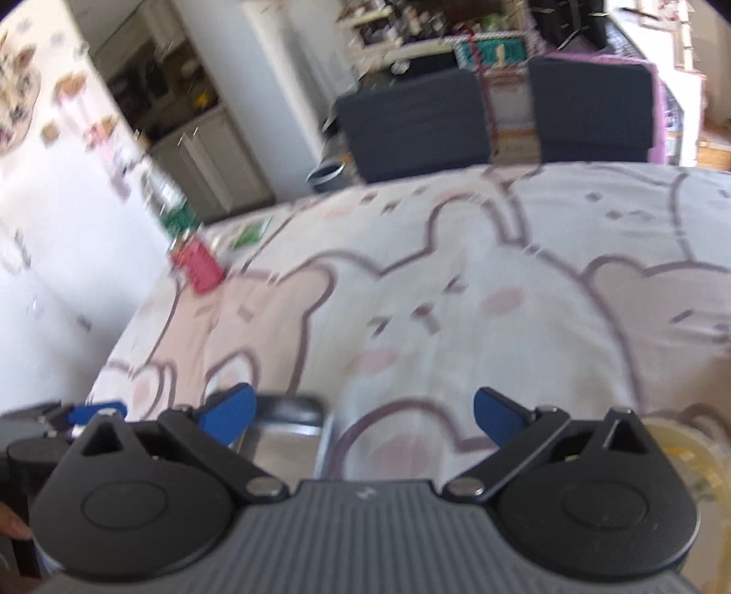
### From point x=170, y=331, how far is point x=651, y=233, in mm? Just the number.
690

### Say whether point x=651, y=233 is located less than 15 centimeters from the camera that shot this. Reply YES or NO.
NO.

